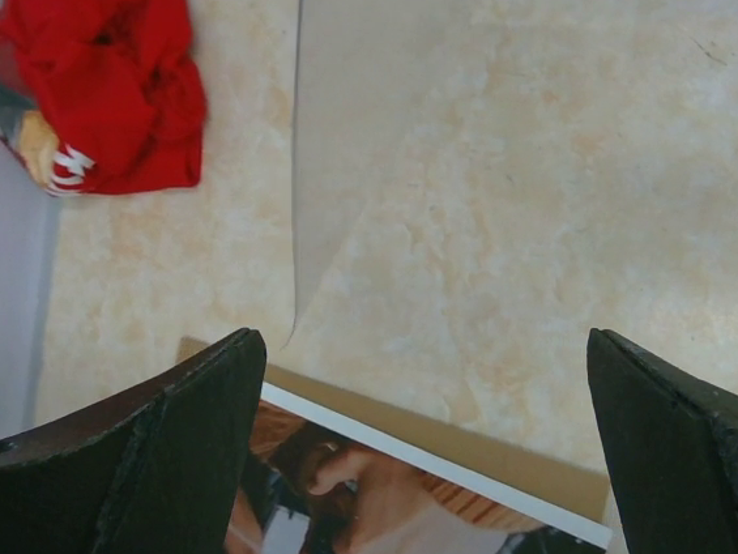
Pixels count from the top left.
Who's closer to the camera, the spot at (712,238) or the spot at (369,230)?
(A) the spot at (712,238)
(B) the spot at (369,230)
A

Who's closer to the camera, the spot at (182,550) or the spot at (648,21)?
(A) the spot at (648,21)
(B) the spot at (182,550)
B

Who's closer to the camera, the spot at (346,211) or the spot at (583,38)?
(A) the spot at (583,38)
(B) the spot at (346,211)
A

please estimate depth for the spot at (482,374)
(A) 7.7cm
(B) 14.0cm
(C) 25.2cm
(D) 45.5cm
D

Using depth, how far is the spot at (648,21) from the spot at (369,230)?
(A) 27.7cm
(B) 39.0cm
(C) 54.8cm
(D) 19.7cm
A

